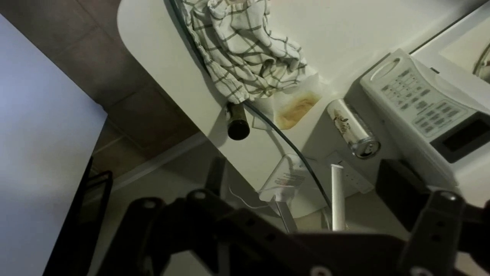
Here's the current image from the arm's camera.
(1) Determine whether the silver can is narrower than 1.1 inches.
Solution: No.
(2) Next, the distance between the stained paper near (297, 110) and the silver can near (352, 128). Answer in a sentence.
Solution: My estimate is 5.3 inches.
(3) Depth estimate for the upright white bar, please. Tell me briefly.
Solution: Roughly 23.5 inches.
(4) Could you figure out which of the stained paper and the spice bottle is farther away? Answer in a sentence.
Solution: The stained paper is more distant.
